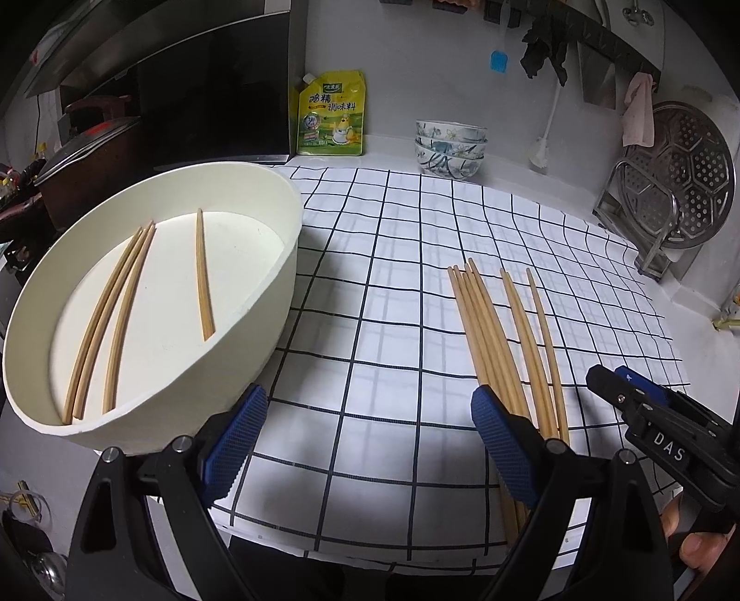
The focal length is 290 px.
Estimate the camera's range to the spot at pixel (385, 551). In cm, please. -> 10.6
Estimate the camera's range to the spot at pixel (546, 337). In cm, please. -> 21.6
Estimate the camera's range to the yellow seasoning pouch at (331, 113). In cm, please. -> 43.1
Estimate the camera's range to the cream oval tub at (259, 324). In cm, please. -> 13.0
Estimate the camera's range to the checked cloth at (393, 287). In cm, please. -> 24.4
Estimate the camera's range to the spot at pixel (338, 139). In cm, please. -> 45.4
